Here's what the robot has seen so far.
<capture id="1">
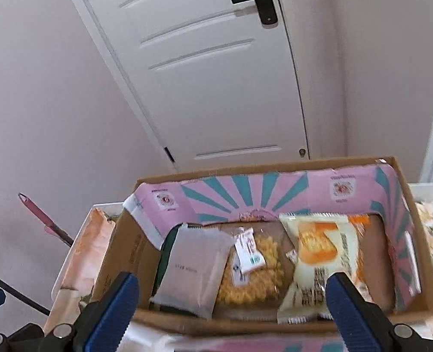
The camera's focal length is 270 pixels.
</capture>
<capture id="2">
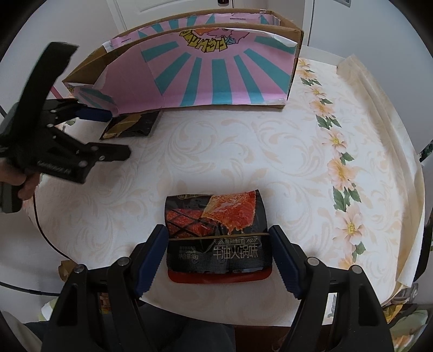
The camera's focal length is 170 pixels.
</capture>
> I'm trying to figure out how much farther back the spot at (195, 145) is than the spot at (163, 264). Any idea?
about 4.4 cm
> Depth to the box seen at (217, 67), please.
about 13.4 cm
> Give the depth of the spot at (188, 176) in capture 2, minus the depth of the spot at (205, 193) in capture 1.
-17.4 cm
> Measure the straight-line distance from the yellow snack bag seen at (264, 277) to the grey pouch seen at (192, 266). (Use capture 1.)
about 8.0 cm
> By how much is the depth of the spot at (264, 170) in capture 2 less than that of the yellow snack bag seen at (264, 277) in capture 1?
12.3 cm
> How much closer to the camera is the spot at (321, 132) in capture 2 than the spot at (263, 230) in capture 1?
17.5 cm
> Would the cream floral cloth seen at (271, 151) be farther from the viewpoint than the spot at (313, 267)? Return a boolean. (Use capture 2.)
true
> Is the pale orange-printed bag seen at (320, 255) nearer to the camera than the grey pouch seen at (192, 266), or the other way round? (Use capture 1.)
the pale orange-printed bag
